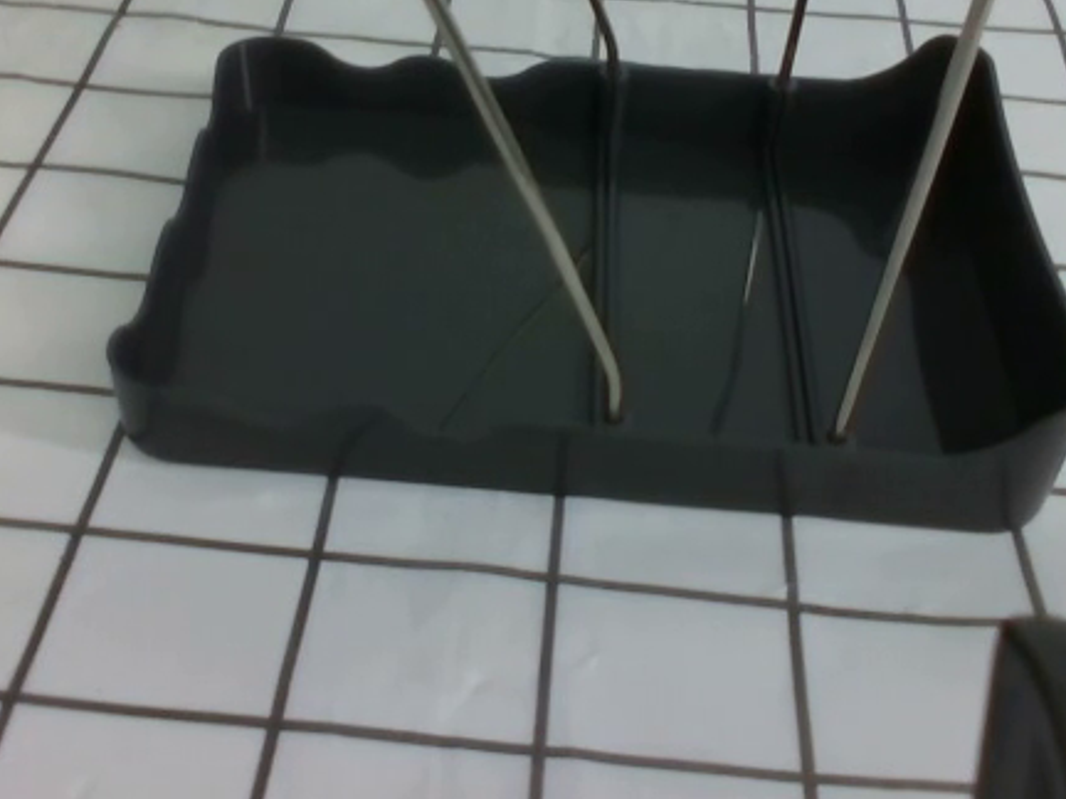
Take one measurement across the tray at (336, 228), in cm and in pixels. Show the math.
Actual span ≈ 20.7 cm
Opposite edges: (173, 217), (1065, 294)
Span in pixels = √((1065 - 173)² + (294 - 217)²) = 895 px
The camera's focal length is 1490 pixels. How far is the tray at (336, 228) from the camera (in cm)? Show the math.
Distance from the camera = focal length × actual span / span in pixels = 1490 × 20.7 / 895 = 34.5 cm
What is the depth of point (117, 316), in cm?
35.1
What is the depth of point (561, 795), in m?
0.259
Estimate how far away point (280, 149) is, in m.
0.399
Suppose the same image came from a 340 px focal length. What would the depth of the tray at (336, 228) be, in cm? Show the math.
Distance from the camera = focal length × actual span / span in pixels = 340 × 20.7 / 895 = 7.9 cm
